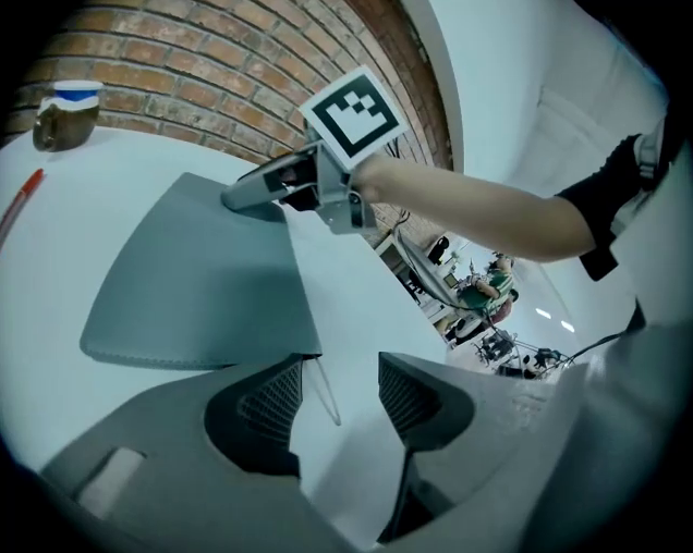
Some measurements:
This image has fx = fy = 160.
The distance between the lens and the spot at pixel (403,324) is 11.0 inches.
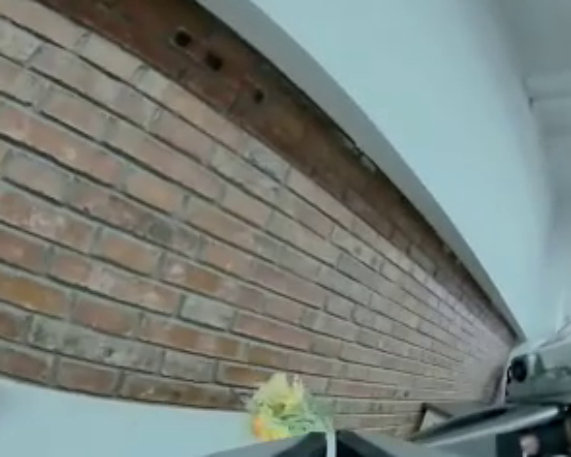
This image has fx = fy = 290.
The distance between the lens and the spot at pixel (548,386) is 4.8 inches.
